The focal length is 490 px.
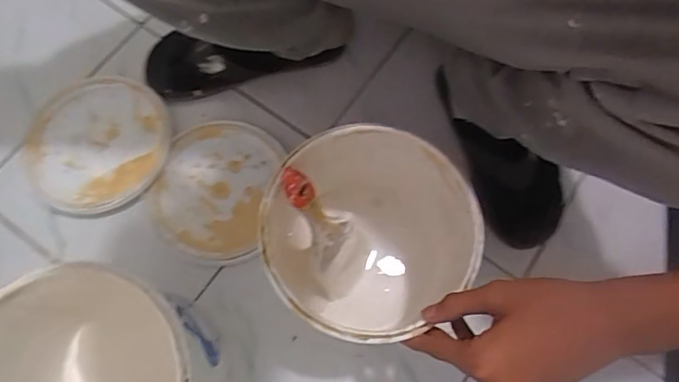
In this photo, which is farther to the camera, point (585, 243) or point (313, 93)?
point (313, 93)

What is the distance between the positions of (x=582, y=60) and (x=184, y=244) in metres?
0.439

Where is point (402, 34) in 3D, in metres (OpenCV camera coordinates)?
(0.084, -0.207, 0.643)

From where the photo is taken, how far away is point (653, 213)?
602 millimetres

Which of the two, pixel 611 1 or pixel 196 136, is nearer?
pixel 611 1

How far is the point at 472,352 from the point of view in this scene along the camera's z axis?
12.66 inches

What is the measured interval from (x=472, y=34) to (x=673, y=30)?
16.2cm

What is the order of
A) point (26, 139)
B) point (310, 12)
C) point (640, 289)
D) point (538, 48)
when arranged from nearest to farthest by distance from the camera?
point (640, 289), point (538, 48), point (310, 12), point (26, 139)

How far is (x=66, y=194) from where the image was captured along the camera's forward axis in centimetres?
57.2

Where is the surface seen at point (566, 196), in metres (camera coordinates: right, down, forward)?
(0.275, 0.006, 0.591)

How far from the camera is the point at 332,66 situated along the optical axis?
0.637 metres

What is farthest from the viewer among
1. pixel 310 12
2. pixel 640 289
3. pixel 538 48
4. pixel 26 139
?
pixel 26 139

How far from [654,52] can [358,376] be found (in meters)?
0.415

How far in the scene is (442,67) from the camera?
629mm

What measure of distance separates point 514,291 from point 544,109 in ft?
0.653

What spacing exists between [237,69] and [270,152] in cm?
10.9

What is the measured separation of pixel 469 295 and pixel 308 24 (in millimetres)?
353

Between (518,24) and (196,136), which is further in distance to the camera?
(196,136)

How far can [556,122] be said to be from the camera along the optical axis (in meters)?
0.439

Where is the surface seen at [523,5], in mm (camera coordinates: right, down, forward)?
(134, -136, 355)

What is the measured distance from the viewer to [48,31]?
637mm

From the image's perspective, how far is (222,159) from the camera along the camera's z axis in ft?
1.968

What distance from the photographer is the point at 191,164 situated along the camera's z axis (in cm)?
59.2
